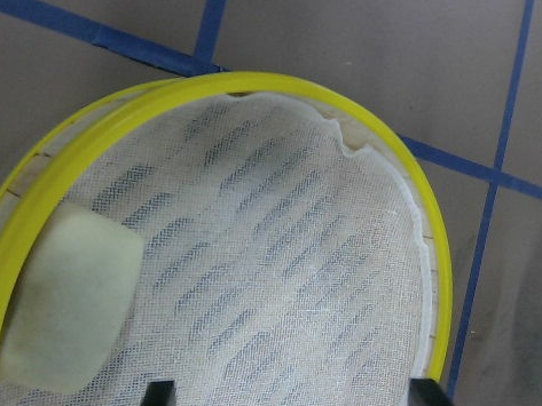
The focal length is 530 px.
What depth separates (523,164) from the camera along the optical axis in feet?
1.324

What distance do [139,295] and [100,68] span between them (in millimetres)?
99

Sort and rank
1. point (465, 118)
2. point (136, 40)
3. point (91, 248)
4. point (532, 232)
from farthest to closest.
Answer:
point (532, 232), point (465, 118), point (136, 40), point (91, 248)

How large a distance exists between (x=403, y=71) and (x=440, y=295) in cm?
13.8

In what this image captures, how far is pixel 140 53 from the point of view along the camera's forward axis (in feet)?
0.772

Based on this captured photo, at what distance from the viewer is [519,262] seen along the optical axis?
1.354 feet

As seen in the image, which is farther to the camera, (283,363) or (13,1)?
(283,363)

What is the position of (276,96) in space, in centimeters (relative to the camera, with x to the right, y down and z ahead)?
(0.2, -4.3, 21.7)

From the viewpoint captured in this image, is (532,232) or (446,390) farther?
(532,232)

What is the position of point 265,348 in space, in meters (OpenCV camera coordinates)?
(-0.003, 0.070, 0.255)

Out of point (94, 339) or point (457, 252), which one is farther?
point (457, 252)

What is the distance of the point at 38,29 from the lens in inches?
8.33

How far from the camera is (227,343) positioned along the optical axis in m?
0.244

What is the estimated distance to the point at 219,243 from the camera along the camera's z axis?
0.773 feet

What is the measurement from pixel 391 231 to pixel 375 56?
109mm

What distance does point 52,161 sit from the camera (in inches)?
6.53

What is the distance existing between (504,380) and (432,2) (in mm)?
287

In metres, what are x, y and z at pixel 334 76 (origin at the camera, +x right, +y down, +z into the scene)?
(0.035, -0.071, 0.297)

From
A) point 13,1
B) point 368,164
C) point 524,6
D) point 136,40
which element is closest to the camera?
point 13,1

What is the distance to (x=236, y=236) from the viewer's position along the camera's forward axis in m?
0.240

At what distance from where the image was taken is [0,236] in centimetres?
16.0

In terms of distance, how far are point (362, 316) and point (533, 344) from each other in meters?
0.234
